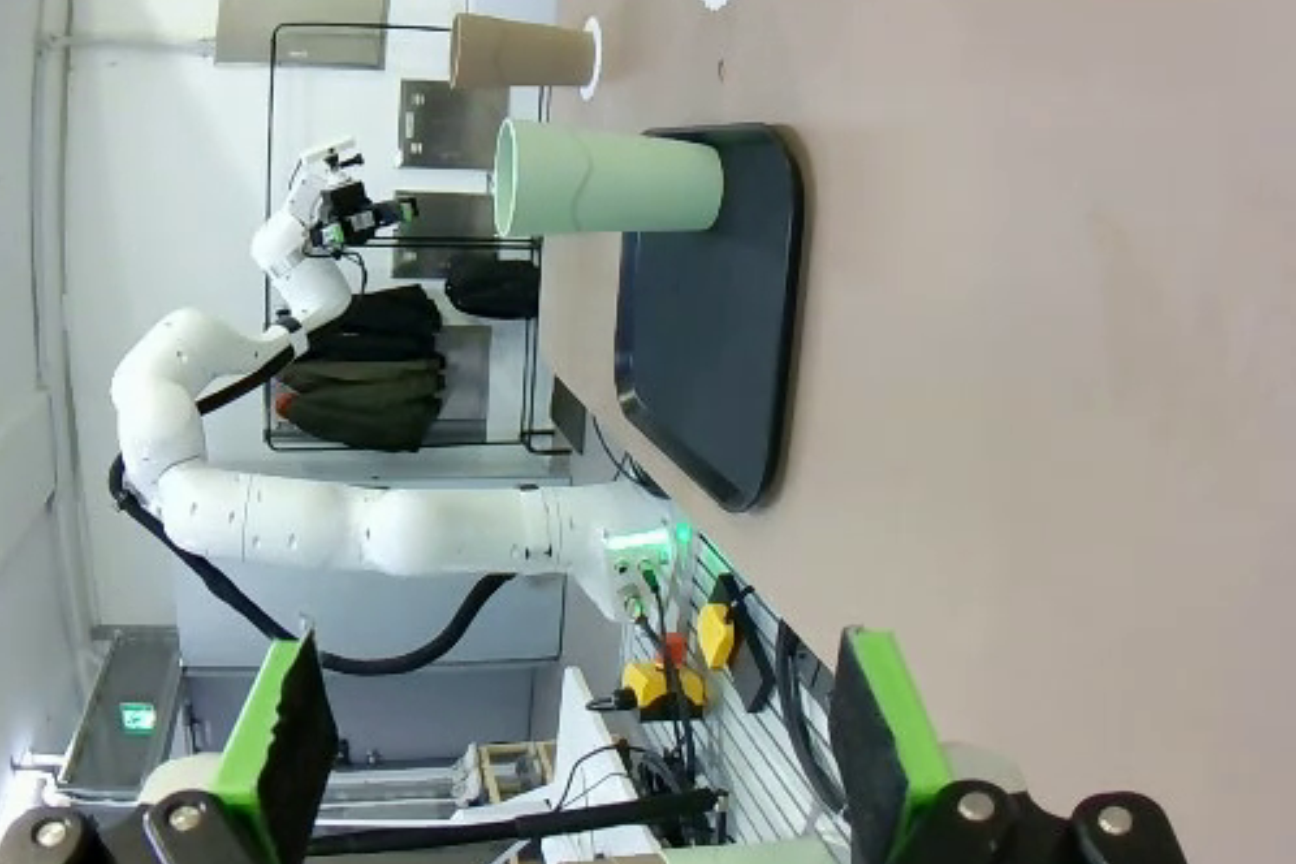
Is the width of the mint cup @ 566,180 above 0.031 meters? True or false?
true
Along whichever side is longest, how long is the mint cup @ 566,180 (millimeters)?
approx. 171 millimeters
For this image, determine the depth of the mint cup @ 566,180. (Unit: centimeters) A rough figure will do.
approx. 63 centimeters
